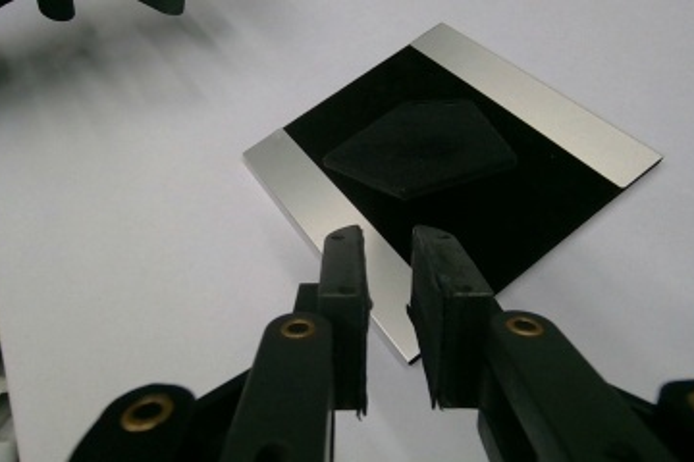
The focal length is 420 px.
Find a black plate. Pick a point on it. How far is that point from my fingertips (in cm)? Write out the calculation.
Where the fingertips would meet: pixel (385, 255), depth ≈ 11.2 cm
Black plate: pixel (455, 168), depth ≈ 22.3 cm
Ahead = object depth - fingertip depth = 22.3 - 11.2 = 11.1 cm
Right of the fingertips ≈ 4.6 cm
Down from the fingertips ≈ -4.0 cm
Total distance = √(ahead² + right² + down²) = √(11.1² + 4.6² + (-4.0)²) = 12.7 cm
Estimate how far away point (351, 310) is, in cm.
7.8
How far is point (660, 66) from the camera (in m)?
0.238
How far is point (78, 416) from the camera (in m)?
0.199
